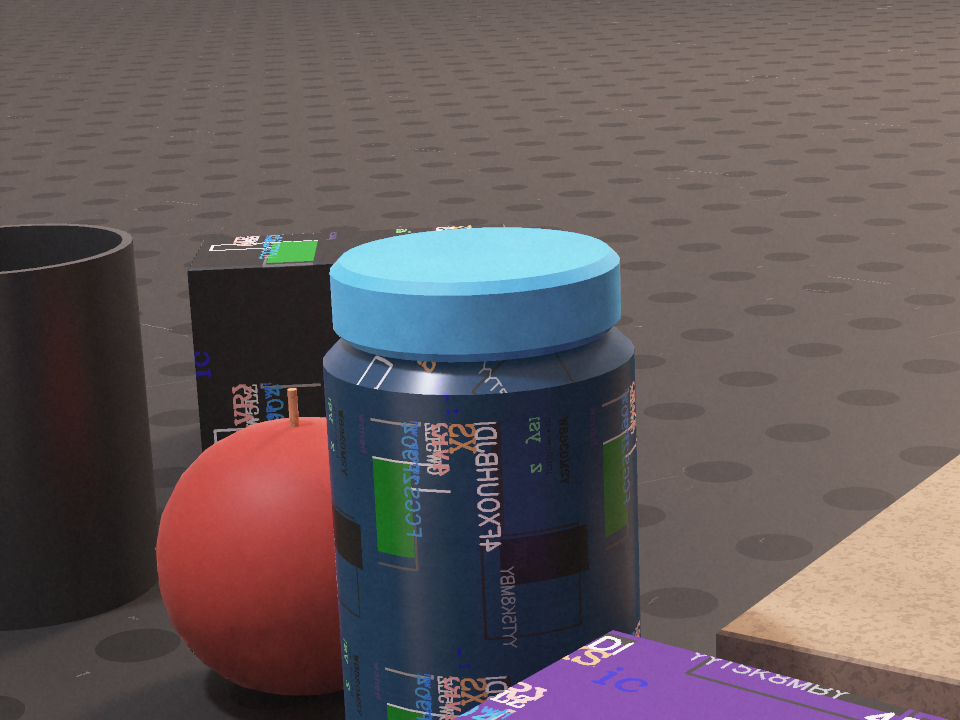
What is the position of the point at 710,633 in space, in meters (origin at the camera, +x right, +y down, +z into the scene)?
(0.065, 0.078, 0.543)

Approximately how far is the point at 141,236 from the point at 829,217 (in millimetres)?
417

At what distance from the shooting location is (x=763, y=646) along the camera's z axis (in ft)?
1.32

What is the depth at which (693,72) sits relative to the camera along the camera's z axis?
6.284 ft

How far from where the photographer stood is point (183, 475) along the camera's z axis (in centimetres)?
50.9

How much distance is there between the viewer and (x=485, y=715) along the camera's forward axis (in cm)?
31.4

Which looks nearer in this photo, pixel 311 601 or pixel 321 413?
pixel 311 601

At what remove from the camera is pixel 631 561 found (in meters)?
0.38

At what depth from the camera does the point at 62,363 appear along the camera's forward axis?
0.55 meters

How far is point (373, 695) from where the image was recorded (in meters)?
0.37

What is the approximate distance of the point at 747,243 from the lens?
1.08 m

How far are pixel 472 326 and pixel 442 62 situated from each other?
1795mm

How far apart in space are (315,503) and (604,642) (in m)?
0.15

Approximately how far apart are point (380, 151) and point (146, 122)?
12.79 inches

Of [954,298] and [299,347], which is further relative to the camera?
[954,298]

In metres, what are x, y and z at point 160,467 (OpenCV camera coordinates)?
(-0.120, 0.040, 0.716)

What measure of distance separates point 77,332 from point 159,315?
410 millimetres

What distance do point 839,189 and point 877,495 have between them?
1.996 feet

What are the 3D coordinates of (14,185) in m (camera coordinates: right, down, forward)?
(-0.338, -0.127, 1.391)

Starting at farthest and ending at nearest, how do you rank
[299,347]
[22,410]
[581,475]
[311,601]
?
[299,347] > [22,410] > [311,601] > [581,475]

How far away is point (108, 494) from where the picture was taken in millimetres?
572

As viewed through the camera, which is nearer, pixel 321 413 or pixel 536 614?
pixel 536 614

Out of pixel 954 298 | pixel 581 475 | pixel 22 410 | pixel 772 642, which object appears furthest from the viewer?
pixel 954 298
